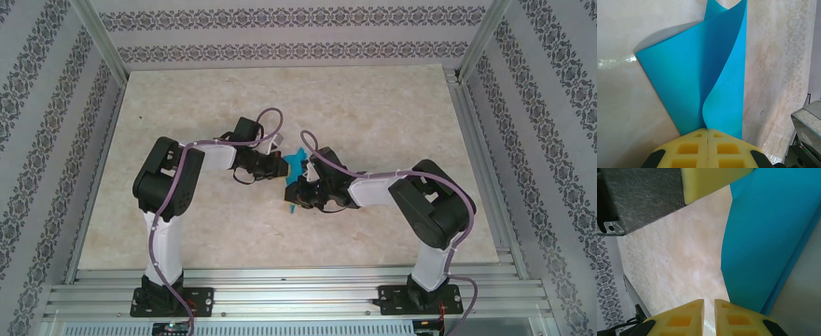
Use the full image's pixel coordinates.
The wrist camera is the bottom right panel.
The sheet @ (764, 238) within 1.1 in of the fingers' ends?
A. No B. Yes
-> A. No
